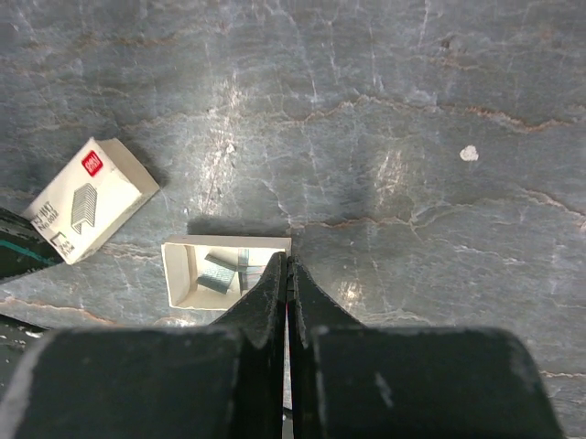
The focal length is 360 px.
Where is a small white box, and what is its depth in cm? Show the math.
Pixel: (104, 185)
Opposite edges: (47, 240), (132, 156)
Size in the image = √((132 − 47)² + (240 − 156)²) = 120 px
Real size ≈ 5.4 cm
Depth = focal length × real size ÷ size in the image = 360 × 5.4 ÷ 120 = 16.2 cm
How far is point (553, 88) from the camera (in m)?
0.133
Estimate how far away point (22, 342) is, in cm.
19.8
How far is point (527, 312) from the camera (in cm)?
15.9
